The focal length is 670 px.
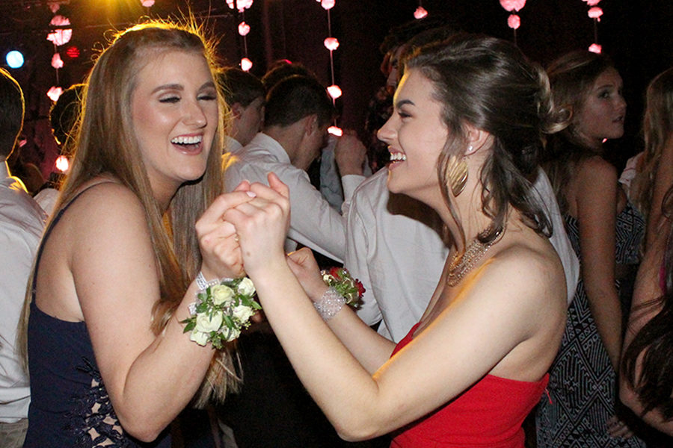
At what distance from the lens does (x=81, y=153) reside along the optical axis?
171 cm

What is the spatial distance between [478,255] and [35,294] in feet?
3.50

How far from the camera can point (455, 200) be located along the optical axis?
1695 millimetres

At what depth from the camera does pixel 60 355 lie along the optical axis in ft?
5.08

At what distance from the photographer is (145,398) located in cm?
133

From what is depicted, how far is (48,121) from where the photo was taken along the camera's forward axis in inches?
331

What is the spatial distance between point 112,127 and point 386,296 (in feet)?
3.77

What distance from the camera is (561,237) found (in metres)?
2.41

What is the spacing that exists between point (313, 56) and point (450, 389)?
253 inches

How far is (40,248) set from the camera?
156 centimetres

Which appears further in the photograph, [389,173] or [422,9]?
[422,9]

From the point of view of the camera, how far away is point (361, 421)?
125 centimetres

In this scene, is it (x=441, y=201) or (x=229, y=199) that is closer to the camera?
(x=229, y=199)

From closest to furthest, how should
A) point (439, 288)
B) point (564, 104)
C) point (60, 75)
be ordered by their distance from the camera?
point (439, 288), point (564, 104), point (60, 75)

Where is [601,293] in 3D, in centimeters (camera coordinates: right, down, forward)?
(106, 28, 268)

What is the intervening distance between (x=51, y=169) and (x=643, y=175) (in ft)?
24.4

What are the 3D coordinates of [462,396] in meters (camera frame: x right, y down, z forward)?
(0.29, 0.39, 1.52)

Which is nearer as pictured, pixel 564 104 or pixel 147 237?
pixel 147 237

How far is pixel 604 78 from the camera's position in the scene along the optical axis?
9.56 feet

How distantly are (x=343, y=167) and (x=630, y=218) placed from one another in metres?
1.33

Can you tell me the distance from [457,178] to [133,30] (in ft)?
3.07

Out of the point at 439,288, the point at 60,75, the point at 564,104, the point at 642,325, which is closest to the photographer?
the point at 642,325

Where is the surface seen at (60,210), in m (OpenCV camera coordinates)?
(-0.63, -0.03, 1.54)
